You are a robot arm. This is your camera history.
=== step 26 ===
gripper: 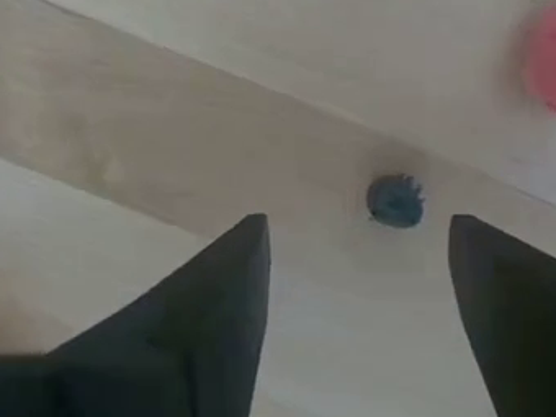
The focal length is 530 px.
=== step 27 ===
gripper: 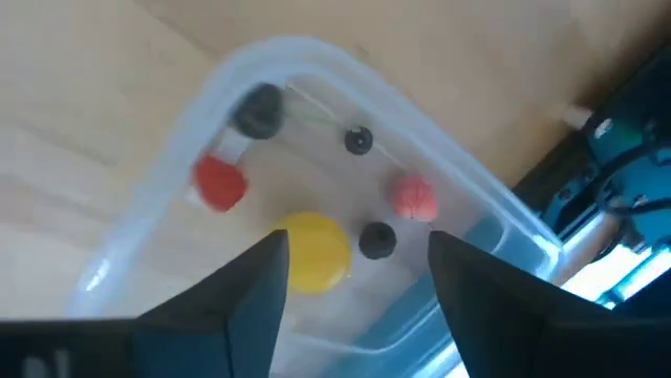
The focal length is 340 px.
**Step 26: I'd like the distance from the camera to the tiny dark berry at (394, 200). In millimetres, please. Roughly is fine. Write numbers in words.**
One hundred fifty-one millimetres.

